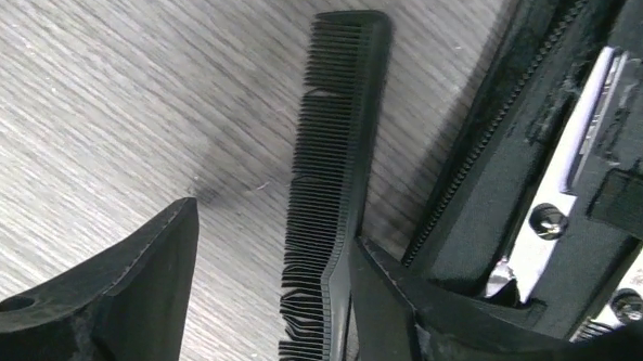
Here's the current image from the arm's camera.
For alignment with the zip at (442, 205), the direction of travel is right.
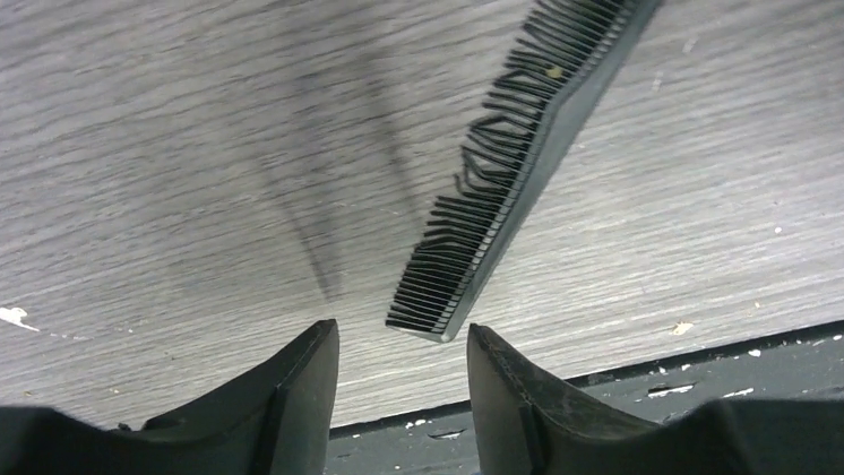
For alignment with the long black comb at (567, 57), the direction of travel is right.
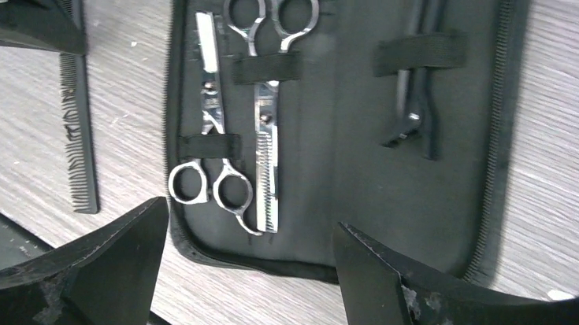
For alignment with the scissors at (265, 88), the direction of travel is right.
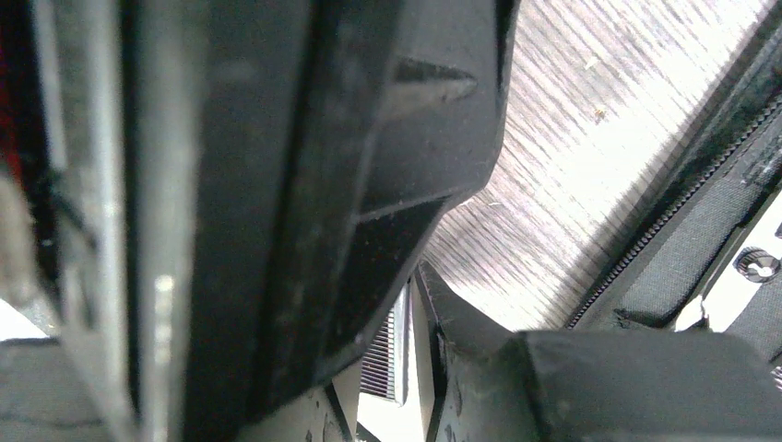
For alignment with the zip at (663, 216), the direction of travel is right.
